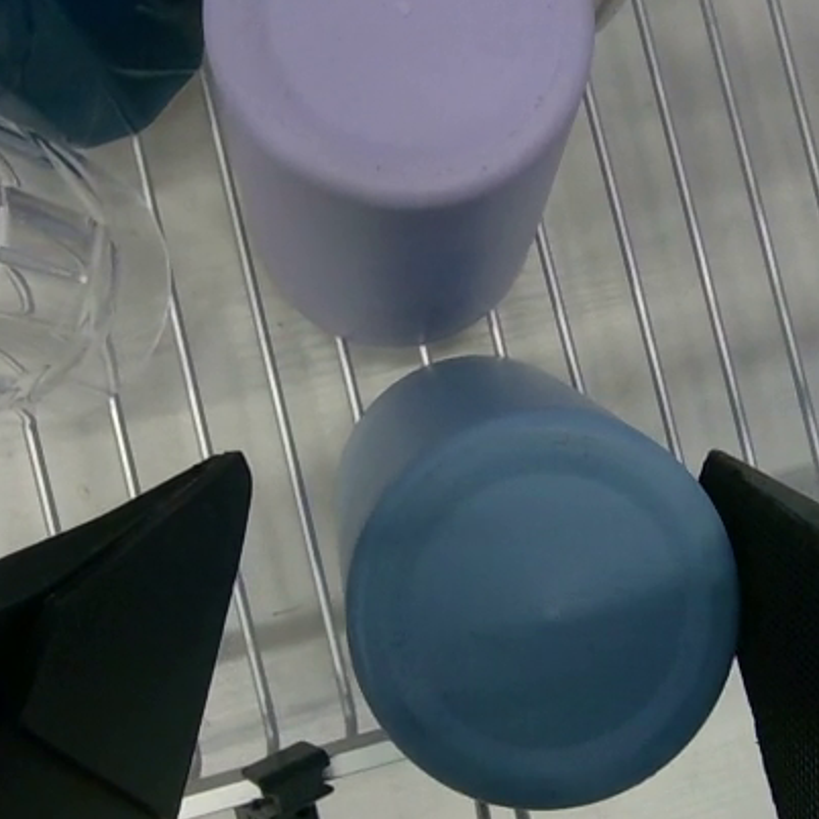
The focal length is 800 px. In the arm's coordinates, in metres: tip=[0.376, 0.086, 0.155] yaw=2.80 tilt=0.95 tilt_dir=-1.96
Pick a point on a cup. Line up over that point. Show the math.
Cup: pixel (538, 573)
Spot straight below the gripper: (469, 459)
Error right in the image ≈ 0.008 m
Error up in the image ≈ -0.014 m
Image right, in the arm's axes = (cos(yaw), sin(yaw)) = (cos(2.80), sin(2.80)) = (-0.942, 0.335)
Image up, in the arm's axes = (-sin(yaw), cos(yaw)) = (-0.335, -0.942)
Move = error right · image right + error up · image up = 0.008 · (-0.942, 0.335) + (-0.014) · (-0.335, -0.942) = (-0.003, 0.016) m
Goal = tip + move = (0.376, 0.086) + (-0.003, 0.016) = (0.373, 0.102) m
Length of the move = √((-0.003)² + 0.016²) = 0.016 m
Lined up already (within 0.02 m)? 0.016 < 0.02, so yes
